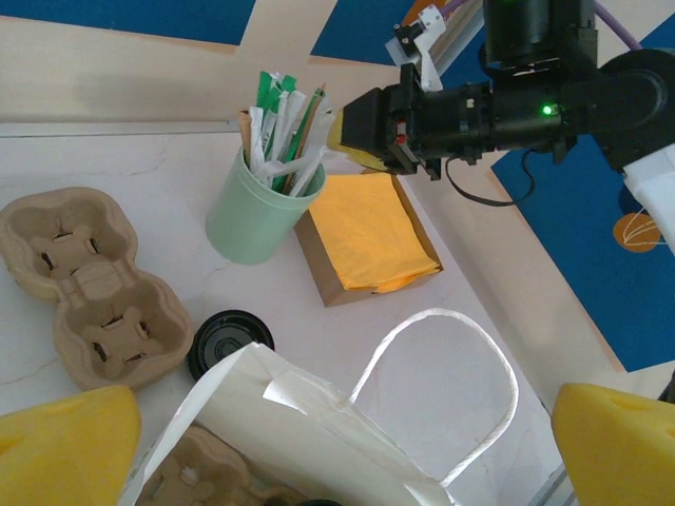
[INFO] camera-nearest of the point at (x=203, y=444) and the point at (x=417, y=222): the point at (x=203, y=444)
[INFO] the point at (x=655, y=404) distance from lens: 7.9 centimetres
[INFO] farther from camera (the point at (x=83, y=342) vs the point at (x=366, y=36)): the point at (x=366, y=36)
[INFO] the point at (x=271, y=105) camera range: 44.0 centimetres
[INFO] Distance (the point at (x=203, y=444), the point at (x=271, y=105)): 34.5 centimetres
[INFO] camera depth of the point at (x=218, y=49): 57.5 centimetres
